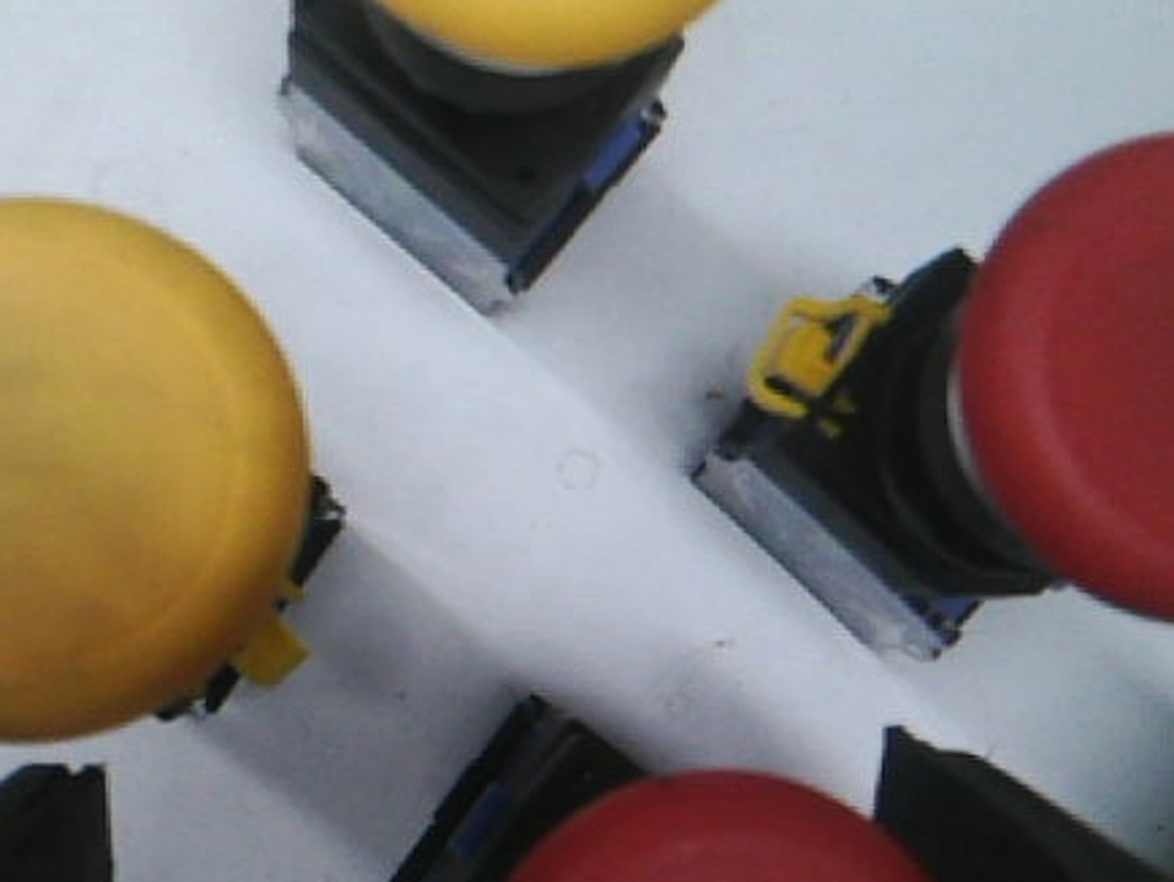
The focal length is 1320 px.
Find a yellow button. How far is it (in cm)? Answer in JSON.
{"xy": [28, 469], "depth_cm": 9.2}
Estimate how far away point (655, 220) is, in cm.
17.7
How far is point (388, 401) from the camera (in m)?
0.171
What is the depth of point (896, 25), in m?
0.183
